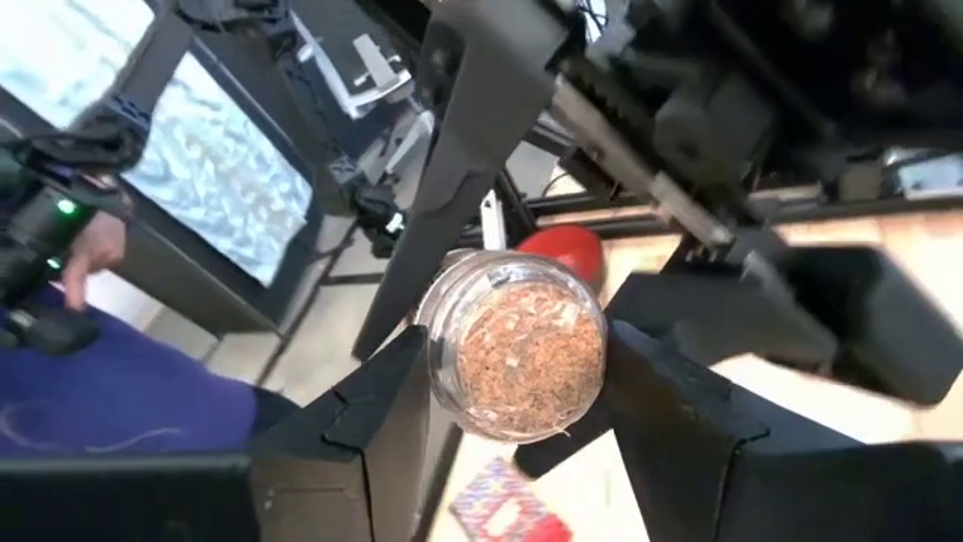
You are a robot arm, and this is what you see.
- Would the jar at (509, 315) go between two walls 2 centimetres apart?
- no
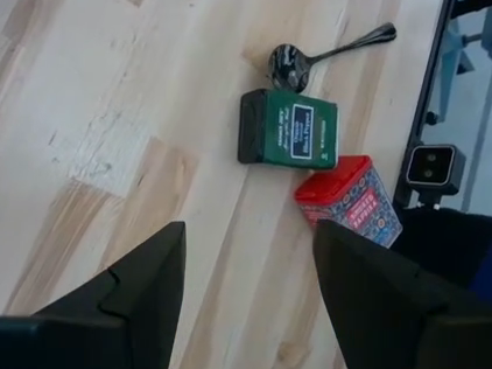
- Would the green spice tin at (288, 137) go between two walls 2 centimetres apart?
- no
